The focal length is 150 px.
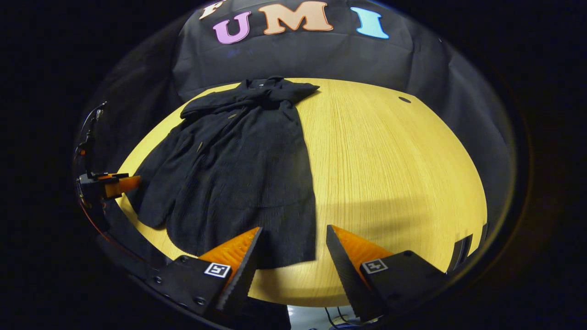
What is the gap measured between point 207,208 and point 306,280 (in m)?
0.144

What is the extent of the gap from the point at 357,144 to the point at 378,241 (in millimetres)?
165

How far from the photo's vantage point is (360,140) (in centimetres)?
22.3

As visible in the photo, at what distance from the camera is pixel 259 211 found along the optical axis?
15.8 centimetres

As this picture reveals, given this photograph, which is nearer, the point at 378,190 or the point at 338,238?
the point at 338,238

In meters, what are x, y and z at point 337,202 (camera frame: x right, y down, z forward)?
(0.051, 0.028, 0.159)

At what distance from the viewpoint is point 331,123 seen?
0.853 feet

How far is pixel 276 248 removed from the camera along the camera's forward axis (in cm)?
13.2

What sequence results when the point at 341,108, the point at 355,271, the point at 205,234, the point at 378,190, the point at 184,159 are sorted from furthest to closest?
the point at 341,108, the point at 184,159, the point at 378,190, the point at 205,234, the point at 355,271

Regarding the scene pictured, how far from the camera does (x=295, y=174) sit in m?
0.186

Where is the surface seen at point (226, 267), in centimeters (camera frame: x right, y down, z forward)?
(-3.7, 5.9, 6.8)

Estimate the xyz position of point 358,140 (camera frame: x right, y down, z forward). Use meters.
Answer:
(0.111, -0.072, 0.221)

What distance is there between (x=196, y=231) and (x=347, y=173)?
20.3 cm

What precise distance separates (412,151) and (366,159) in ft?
0.358

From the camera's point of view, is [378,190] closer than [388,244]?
No

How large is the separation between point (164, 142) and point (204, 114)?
131mm

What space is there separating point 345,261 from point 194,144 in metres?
0.308

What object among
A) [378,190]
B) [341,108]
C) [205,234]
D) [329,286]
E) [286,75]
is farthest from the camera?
[286,75]

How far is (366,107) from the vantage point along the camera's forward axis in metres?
0.309

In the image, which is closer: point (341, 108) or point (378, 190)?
point (378, 190)

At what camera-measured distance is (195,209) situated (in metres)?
0.159

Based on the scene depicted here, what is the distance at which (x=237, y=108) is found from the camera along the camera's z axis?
301 millimetres

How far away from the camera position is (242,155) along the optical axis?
21.3 centimetres
